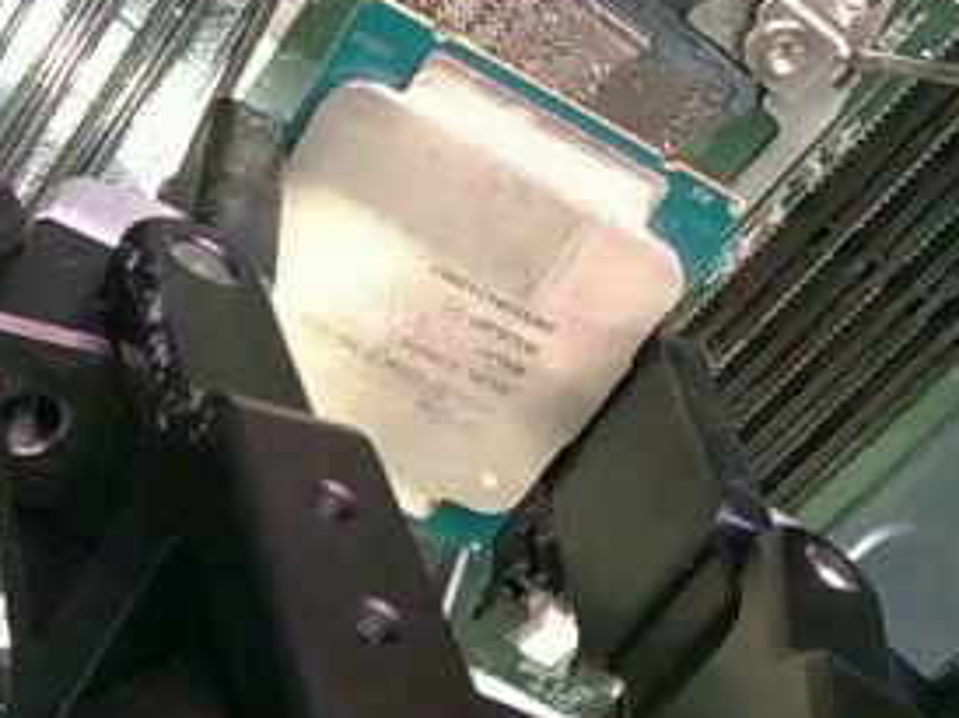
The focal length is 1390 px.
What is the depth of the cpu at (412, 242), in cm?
15.0
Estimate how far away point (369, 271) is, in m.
0.14
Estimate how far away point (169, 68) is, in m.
0.20
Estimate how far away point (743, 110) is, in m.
0.20
